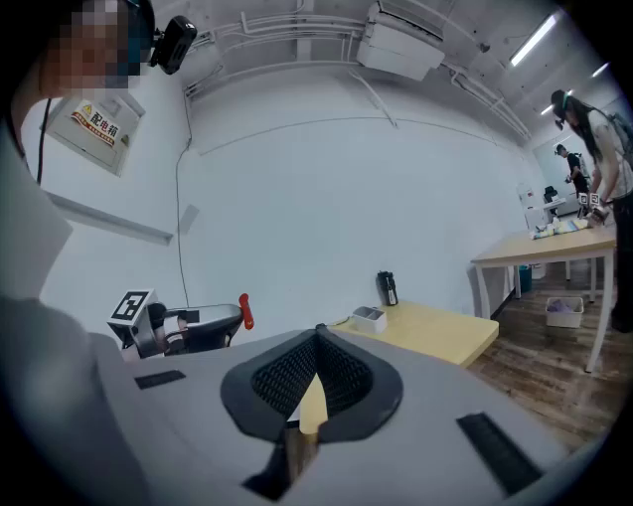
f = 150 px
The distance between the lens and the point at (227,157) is 0.88 metres.
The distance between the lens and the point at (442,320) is 0.43 metres.
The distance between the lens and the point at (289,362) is 0.07 metres.
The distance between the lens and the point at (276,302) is 0.78 metres.
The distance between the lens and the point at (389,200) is 0.91 metres.
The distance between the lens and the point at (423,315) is 0.53 metres.
